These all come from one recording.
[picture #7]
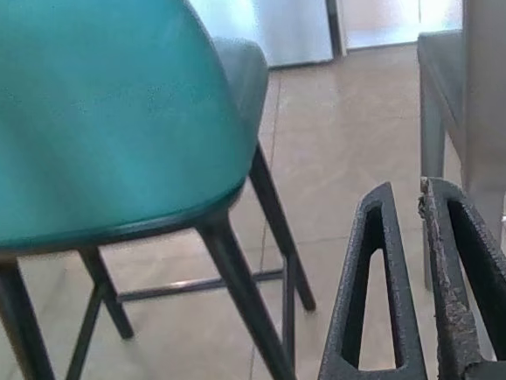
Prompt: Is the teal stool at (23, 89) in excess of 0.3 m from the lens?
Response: Yes

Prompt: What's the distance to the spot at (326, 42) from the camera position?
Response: About 2.329 m

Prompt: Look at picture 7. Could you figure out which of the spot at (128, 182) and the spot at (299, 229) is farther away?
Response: The spot at (299, 229)

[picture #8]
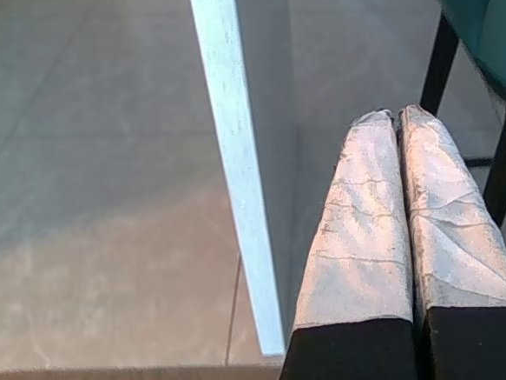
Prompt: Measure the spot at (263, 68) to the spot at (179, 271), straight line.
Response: About 0.546 m

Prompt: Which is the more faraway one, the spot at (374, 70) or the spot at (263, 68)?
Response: The spot at (374, 70)

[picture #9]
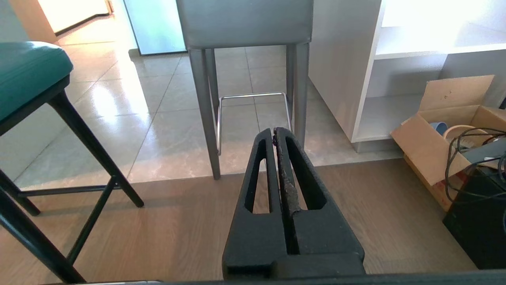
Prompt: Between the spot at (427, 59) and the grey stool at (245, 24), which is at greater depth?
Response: The spot at (427, 59)

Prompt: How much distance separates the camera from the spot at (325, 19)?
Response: About 1.227 m

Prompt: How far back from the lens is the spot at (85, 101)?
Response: About 1.728 m

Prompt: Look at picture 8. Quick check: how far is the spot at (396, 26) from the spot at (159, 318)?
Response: About 1.165 m

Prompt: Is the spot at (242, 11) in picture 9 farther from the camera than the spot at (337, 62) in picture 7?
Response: No

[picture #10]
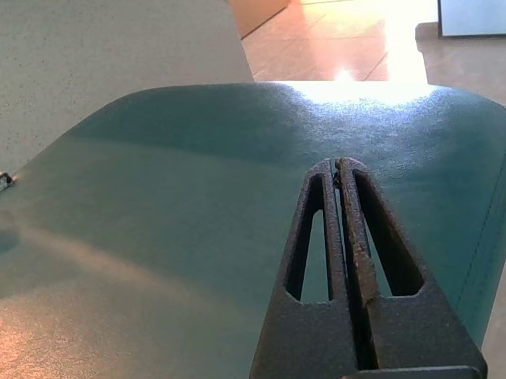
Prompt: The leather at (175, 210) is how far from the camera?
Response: About 0.262 m

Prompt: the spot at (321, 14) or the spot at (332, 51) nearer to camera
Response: The spot at (332, 51)

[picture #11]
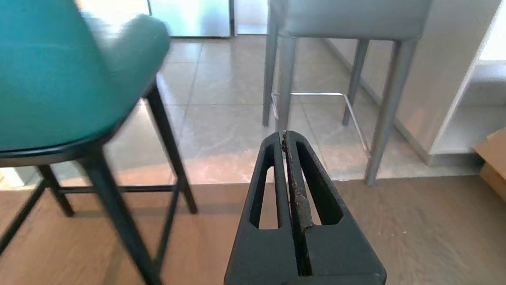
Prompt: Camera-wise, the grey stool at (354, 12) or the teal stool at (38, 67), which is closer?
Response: The teal stool

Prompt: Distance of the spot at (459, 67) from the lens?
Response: About 0.902 m

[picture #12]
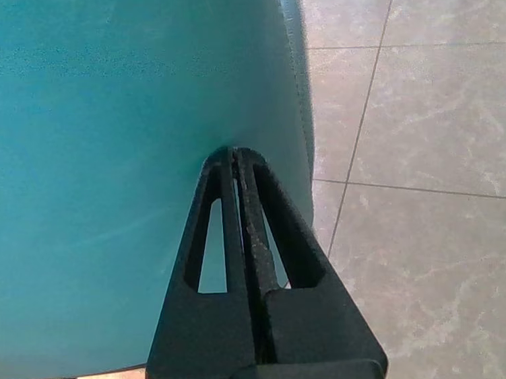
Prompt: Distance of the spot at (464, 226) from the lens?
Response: About 0.895 m

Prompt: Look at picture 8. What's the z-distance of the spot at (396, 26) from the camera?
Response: About 1.720 m

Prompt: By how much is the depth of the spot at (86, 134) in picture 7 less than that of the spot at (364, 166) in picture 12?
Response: 0.493 m

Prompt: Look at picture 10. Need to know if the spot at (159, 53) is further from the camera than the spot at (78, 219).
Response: Yes

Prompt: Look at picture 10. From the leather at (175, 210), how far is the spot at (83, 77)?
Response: About 0.523 m

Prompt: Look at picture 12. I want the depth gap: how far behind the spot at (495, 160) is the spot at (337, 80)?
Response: About 0.315 m

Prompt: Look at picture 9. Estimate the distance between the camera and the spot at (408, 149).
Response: About 0.917 m

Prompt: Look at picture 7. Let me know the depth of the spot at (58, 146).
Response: About 0.566 m

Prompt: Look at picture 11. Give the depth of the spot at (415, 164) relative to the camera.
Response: About 1.166 m

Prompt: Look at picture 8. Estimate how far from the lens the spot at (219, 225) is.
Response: About 1.216 m

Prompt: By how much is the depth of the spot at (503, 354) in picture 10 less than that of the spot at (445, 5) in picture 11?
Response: 0.247 m

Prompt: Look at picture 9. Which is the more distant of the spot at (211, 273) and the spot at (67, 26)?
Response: The spot at (67, 26)

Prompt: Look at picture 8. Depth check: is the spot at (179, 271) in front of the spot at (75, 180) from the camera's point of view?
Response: Yes

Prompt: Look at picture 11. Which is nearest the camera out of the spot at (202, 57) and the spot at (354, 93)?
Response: The spot at (354, 93)

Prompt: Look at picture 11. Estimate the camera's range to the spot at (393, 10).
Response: About 0.724 m

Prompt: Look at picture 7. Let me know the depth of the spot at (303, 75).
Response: About 2.293 m

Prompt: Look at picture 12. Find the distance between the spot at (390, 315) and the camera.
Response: About 0.793 m

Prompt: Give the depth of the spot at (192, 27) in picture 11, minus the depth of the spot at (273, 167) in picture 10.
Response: 2.168 m

